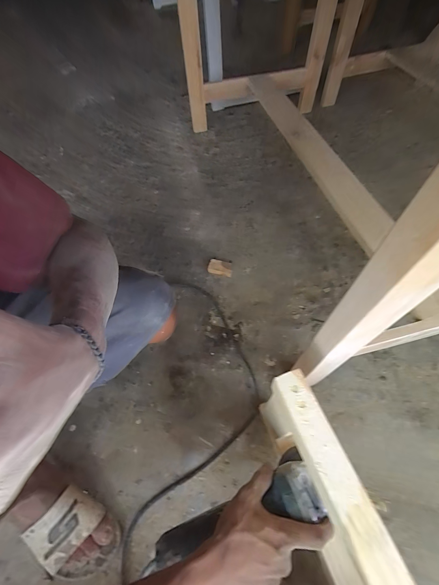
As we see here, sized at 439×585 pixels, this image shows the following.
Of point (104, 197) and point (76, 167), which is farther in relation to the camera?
point (76, 167)

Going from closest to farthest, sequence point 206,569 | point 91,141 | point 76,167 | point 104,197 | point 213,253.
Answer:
1. point 206,569
2. point 213,253
3. point 104,197
4. point 76,167
5. point 91,141

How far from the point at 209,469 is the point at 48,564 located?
0.284 m

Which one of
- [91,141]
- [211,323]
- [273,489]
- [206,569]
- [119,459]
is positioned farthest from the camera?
[91,141]

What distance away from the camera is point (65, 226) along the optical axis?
0.305 metres

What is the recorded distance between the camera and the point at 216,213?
851mm

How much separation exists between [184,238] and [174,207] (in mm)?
156

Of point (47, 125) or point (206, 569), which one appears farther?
point (47, 125)

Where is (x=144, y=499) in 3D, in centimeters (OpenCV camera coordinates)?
(-14.0, 38.7, 47.6)

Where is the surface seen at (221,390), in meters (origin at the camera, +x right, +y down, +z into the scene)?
(0.004, 0.218, 0.563)

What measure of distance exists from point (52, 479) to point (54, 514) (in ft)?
0.176

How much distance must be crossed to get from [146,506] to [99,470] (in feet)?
0.379

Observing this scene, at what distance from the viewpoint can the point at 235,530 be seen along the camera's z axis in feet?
0.940

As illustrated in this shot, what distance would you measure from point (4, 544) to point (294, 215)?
102.6cm

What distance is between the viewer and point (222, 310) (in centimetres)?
66.5

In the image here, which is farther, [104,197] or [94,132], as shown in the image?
[94,132]

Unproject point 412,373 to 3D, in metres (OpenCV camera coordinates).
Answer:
(0.441, 0.184, 0.582)

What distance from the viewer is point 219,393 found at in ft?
1.840

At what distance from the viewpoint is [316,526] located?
12.01 inches

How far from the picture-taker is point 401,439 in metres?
0.521

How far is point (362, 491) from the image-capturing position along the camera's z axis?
0.255 m

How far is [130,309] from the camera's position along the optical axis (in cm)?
32.8

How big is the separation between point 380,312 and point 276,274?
0.484m
